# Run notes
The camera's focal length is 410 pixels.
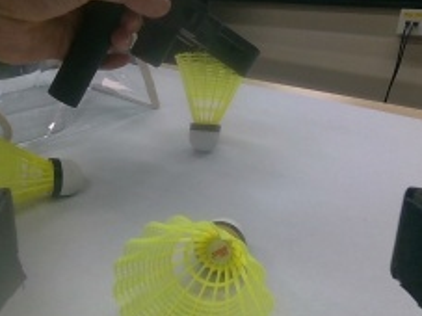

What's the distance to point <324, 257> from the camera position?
About 0.23 meters.
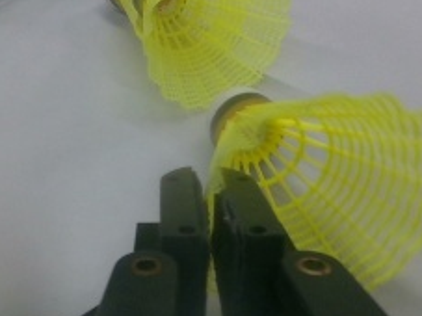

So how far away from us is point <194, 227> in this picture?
Roughly 0.08 meters.
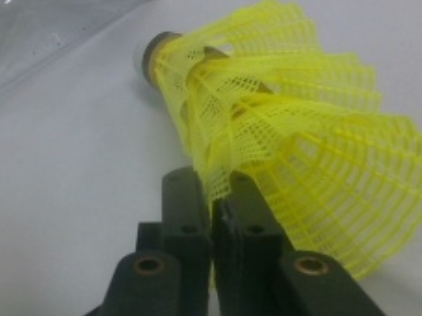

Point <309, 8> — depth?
It's roughly 0.24 meters from the lens.
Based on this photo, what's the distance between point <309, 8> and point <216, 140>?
Best guess: 0.17 meters.
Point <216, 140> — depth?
Estimated at 0.10 meters.
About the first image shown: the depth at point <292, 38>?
Roughly 1.81 meters.
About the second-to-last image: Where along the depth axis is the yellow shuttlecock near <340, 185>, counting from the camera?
The depth is 0.14 meters.
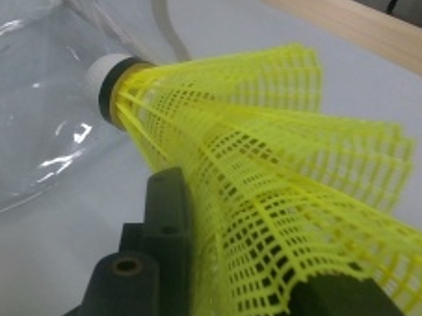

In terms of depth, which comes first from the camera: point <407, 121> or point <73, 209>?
It looks like point <73, 209> is nearer.
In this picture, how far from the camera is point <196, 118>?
0.10 meters or so.
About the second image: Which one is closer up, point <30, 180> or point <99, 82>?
Point <30, 180> is closer.
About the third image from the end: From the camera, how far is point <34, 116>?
Depth: 0.18 meters.
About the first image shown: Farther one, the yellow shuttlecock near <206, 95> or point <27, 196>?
I think the yellow shuttlecock near <206, 95>.
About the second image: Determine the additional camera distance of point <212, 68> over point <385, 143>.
It's 0.05 meters farther away.
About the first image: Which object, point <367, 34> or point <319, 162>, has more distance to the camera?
point <367, 34>
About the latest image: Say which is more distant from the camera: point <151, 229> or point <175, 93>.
It would be point <175, 93>.
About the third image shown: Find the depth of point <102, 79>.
0.21 meters.
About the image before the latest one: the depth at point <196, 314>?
Maybe 0.08 meters.
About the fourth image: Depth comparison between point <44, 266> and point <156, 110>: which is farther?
point <44, 266>
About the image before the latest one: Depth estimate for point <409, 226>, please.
It's roughly 0.13 meters from the lens.
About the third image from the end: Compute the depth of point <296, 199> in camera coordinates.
The camera is 0.14 meters from point <296, 199>.
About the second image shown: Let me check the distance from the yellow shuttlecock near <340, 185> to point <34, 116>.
Best guess: 0.13 meters.
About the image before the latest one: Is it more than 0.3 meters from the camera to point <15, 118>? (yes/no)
No.
